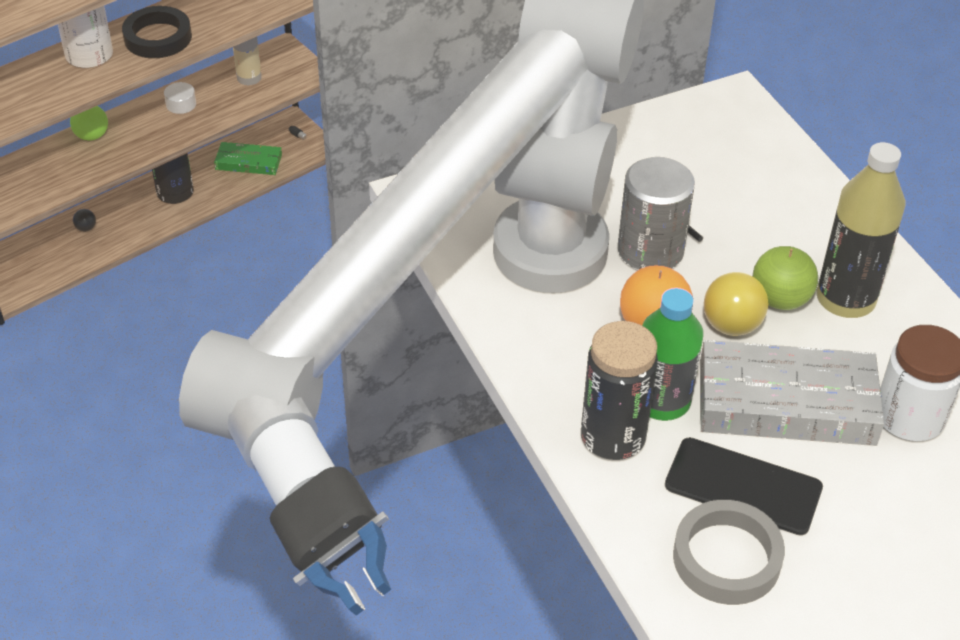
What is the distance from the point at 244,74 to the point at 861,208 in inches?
55.78

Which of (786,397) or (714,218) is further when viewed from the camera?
(714,218)

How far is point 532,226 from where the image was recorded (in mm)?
1637

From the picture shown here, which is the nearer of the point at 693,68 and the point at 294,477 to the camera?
the point at 294,477

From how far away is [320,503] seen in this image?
4.358 ft

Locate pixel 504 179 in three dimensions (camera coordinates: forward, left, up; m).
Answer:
(1.583, -0.025, 0.144)

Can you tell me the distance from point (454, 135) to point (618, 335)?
25.2cm

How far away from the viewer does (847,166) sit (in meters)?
2.845

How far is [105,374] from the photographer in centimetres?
247.8

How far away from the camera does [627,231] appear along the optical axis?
1.661m

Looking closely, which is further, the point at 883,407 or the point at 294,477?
the point at 883,407

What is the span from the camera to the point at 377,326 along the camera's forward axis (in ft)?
6.987

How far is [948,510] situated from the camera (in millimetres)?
1477

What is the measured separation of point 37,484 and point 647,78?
43.05 inches

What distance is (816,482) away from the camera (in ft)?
4.880

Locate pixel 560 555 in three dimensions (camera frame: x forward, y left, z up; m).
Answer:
(2.253, -0.117, -0.343)

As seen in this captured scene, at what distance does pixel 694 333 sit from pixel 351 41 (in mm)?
565
